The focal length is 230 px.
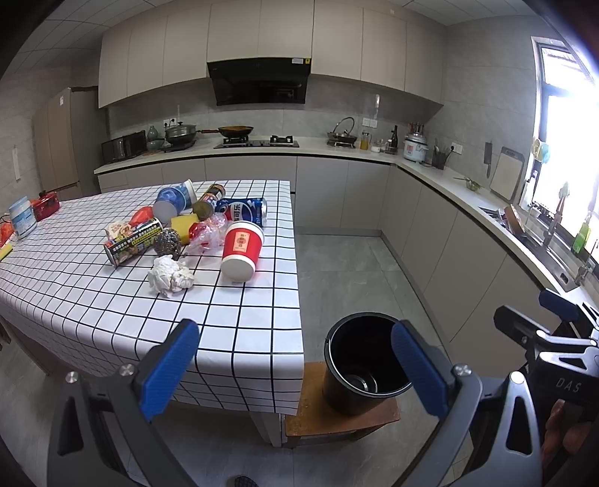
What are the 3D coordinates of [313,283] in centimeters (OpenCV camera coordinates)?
(14.6, 19.5, 157.2)

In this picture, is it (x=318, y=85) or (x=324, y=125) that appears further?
(x=324, y=125)

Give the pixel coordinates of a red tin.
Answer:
(47, 205)

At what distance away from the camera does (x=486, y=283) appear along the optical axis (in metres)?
0.797

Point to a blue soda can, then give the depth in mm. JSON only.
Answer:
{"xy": [242, 211], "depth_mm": 446}

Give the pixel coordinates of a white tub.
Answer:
(21,217)

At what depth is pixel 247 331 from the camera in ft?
0.878

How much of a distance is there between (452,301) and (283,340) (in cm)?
123.9

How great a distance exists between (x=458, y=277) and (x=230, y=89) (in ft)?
7.483

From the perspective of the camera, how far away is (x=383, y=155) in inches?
71.12

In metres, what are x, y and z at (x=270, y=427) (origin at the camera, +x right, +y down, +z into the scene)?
(-0.057, 0.431, 0.453)

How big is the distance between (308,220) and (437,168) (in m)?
1.315

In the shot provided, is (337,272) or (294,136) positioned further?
(294,136)

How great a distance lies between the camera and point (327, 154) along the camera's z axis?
5.470 ft

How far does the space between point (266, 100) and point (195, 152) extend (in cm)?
83.5

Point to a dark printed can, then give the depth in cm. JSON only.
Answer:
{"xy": [133, 242], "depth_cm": 35.7}

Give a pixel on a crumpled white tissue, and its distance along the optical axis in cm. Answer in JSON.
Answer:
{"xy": [170, 275], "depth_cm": 29.7}

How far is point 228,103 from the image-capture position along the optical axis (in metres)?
1.767

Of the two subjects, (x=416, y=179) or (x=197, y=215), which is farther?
(x=416, y=179)

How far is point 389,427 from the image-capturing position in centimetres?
77.0

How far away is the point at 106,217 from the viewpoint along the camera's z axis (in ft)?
1.737

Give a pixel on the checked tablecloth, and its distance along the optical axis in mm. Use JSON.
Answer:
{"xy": [232, 315], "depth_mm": 286}

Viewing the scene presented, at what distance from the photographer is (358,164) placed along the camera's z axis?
170.7 cm
